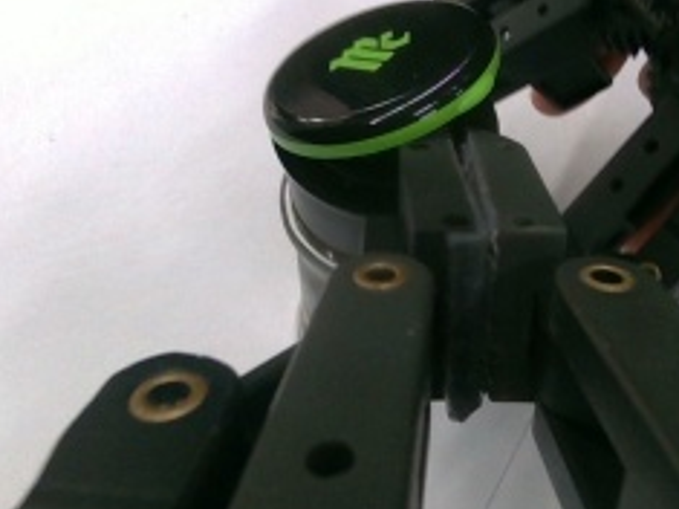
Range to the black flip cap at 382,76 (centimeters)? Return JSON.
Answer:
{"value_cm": 11}
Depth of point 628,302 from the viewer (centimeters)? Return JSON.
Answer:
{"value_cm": 7}
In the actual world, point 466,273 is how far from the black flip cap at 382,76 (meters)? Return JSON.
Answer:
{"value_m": 0.05}
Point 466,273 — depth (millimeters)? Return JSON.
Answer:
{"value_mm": 84}
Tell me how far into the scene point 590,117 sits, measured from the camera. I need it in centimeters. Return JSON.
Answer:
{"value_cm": 24}
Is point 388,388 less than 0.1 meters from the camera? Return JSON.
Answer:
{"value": true}
